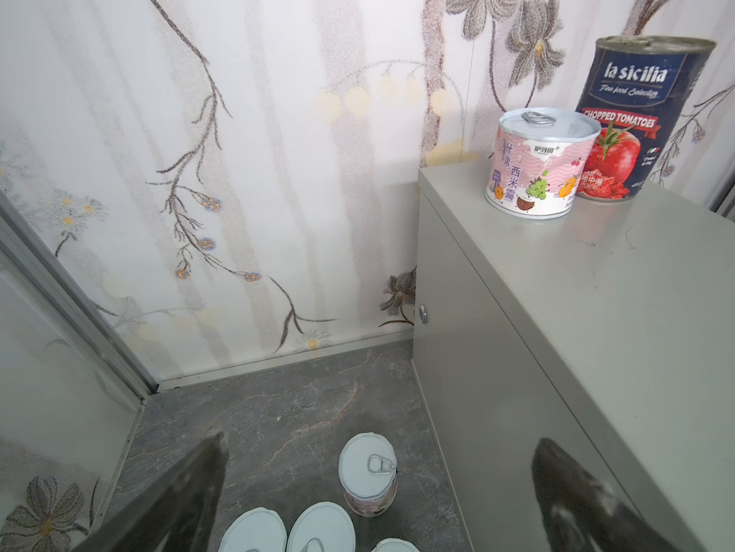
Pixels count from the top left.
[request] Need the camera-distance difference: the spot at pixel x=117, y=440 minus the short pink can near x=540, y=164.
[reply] It's 303mm farther away.
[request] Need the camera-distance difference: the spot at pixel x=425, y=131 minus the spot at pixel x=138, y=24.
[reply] It's 122mm farther away.
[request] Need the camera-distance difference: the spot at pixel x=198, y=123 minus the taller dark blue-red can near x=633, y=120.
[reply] It's 150mm farther away.
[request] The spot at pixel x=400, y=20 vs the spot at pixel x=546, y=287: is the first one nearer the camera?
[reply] No
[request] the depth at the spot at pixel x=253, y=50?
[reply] I'd say 349mm.
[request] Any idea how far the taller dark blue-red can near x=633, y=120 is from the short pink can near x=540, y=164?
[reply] ~82mm
